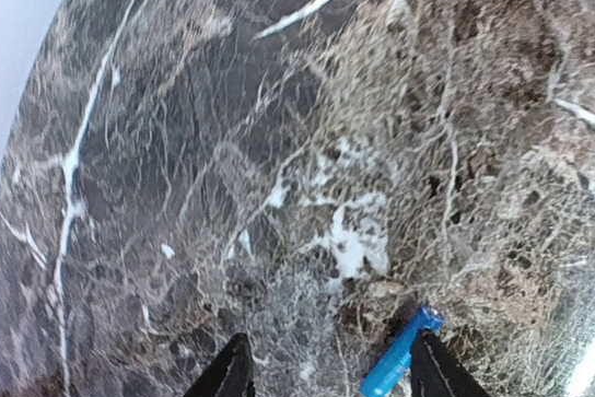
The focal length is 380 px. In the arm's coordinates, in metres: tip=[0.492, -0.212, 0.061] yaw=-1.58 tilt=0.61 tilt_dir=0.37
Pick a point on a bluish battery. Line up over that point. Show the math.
Bluish battery: at (399, 371)
Spot straight below the gripper: (360, 308)
Gap right in the image ≈ 0.015 m
Gap up in the image ≈ -0.023 m
Image right, in the arm's axes = (cos(yaw), sin(yaw)) = (cos(-1.58), sin(-1.58)) = (-0.009, -1.000)
Image up, in the arm's axes = (-sin(yaw), cos(yaw)) = (1.000, -0.009)
Move = gap right * image right + gap up * image up = 0.015 * (-0.009, -1.000) + (-0.023) * (1.000, -0.009) = (-0.023, -0.015) m
New position = tip + move = (0.492, -0.212) + (-0.023, -0.015) = (0.469, -0.227) m
Distance to move = sqrt((-0.023)^2 + (-0.015)^2) = 0.027 m
Lined up already (within 0.02 m)? 0.027 >= 0.02, so no
